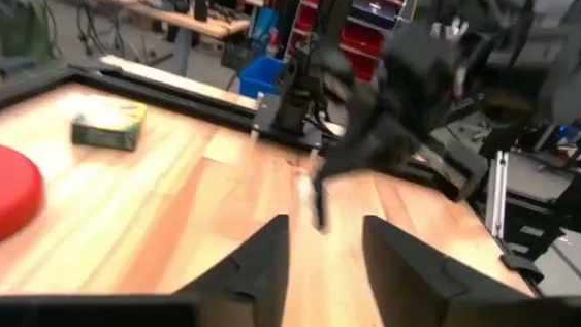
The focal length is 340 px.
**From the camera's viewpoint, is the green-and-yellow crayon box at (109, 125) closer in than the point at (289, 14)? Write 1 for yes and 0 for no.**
1

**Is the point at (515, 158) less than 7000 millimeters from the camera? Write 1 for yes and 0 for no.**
1

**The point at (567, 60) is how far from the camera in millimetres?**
Looks like 245 millimeters.

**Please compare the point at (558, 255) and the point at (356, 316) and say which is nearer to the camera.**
It's the point at (356, 316).

